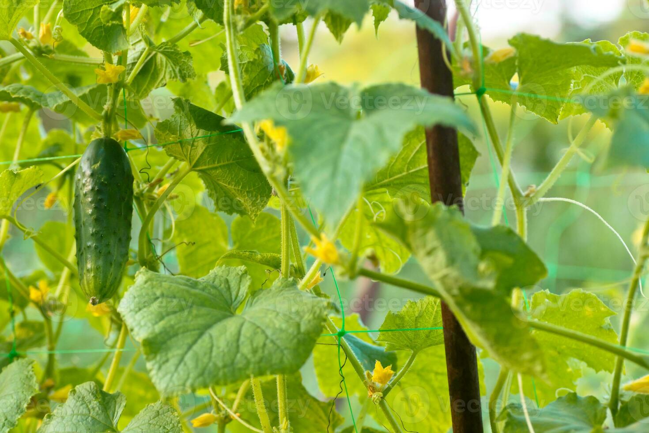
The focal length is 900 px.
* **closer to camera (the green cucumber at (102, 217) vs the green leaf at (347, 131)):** the green leaf
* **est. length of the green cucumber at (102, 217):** 11.7 cm
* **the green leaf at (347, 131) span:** 11.5 cm
